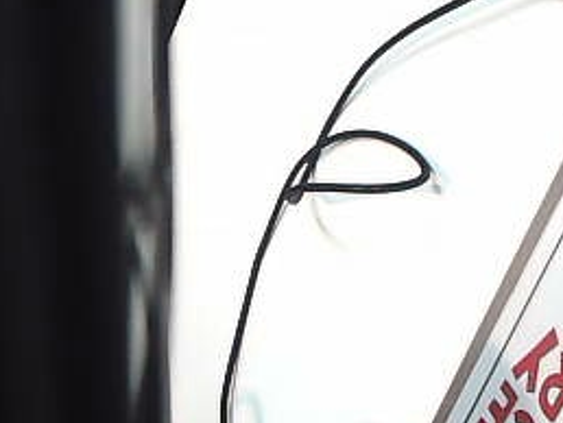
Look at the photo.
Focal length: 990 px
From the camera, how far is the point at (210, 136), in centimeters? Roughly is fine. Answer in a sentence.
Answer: In this image, the depth of the point at (210, 136) is roughly 62 cm.
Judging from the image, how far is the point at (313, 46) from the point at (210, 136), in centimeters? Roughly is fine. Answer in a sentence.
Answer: The Euclidean distance from the point at (313, 46) to the point at (210, 136) measures 13 cm.
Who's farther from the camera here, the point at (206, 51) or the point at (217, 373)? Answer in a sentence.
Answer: In this photo, of the point at (206, 51) and the point at (217, 373), the more distant one is the point at (206, 51).
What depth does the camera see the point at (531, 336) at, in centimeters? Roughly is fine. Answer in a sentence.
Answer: The distance between the lens and the point at (531, 336) is 27 cm.
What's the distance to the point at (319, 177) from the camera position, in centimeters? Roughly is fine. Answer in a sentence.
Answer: The depth of the point at (319, 177) is 46 cm.
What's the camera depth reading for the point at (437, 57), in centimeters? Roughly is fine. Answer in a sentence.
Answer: The point at (437, 57) sits 39 cm from the camera.
